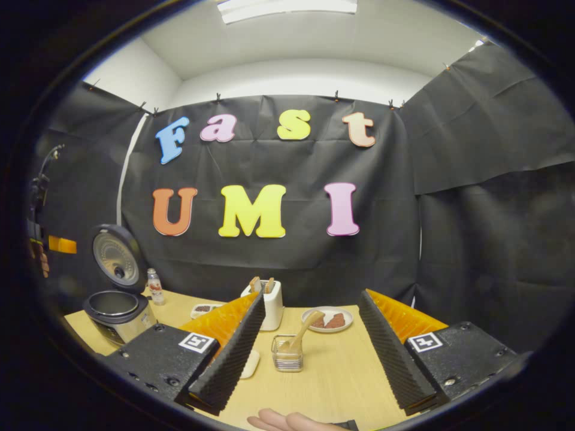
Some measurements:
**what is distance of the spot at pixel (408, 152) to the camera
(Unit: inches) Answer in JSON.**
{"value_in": 38.5}

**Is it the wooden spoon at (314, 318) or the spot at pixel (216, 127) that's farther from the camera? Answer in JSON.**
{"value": "spot at pixel (216, 127)"}

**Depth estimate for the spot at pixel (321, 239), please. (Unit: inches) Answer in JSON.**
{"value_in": 37.4}

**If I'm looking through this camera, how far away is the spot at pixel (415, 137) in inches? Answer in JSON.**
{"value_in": 35.8}

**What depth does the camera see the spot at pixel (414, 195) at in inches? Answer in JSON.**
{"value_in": 37.0}

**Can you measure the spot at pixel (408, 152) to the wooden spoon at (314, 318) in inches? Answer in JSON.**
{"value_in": 45.6}

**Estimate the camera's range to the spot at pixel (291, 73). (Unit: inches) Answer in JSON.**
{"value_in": 46.3}

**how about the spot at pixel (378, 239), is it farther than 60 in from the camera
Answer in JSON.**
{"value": false}

